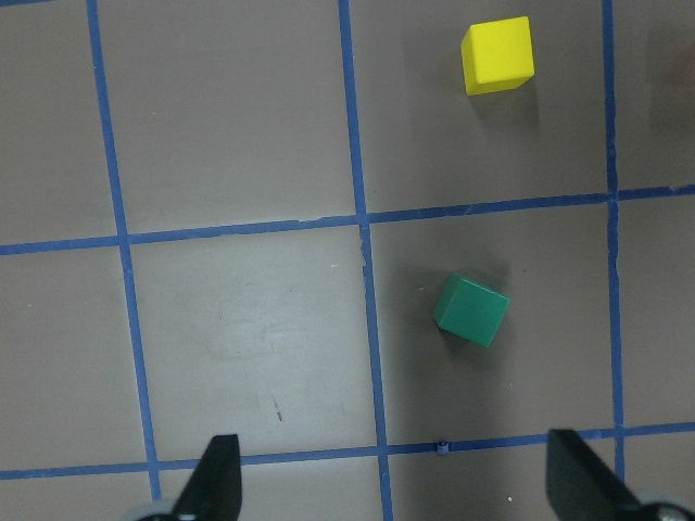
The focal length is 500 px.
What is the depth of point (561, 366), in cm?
50.4
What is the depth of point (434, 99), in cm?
47.9
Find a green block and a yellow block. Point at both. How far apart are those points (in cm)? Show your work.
Green block: at (471, 309), depth ≈ 44.8 cm
Yellow block: at (495, 48), depth ≈ 42.5 cm
Difference in the image plane ≈ 22.4 cm
Depth difference = 44.8 - 42.5 = 2.3 cm
Distance = √(difference in the image plane² + depth difference²) = √(22.4² + 2.3²) = 22.5 cm
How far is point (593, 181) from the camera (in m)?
0.484
